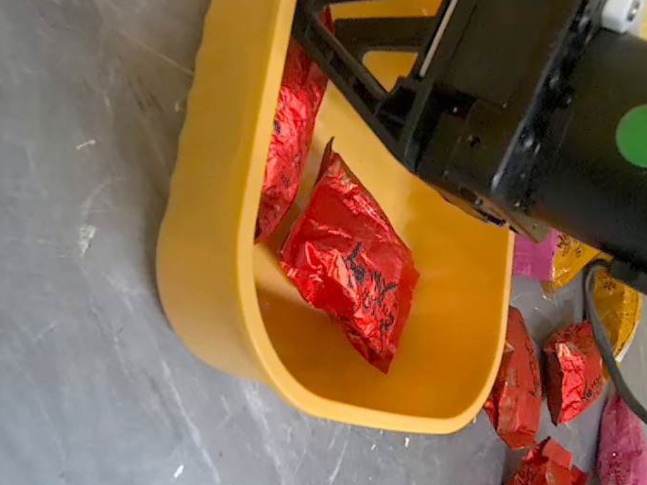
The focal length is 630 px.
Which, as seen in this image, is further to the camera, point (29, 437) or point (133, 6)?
point (133, 6)

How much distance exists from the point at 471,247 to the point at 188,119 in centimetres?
15.3

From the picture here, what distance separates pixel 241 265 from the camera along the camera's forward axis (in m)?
0.180

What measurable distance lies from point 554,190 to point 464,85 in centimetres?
3.9

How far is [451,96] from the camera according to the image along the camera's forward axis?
17.2 centimetres

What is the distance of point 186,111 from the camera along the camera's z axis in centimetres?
23.7

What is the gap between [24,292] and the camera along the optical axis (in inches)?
7.95

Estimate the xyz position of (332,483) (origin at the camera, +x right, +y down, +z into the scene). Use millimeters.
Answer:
(6, 107, 300)

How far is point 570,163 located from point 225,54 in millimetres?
121

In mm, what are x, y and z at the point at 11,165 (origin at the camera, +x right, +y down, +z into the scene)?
(-95, -22, 201)

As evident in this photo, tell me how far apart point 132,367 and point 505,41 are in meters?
0.160

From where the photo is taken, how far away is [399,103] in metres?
0.187

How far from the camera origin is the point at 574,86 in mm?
168

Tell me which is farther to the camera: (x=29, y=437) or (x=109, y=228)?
(x=109, y=228)

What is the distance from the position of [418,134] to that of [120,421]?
5.41 inches

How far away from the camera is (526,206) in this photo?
18.8 centimetres

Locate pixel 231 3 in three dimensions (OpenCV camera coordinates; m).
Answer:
(-0.032, -0.080, 0.228)

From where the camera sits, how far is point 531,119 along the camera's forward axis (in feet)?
0.523

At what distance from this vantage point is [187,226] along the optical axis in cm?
21.0
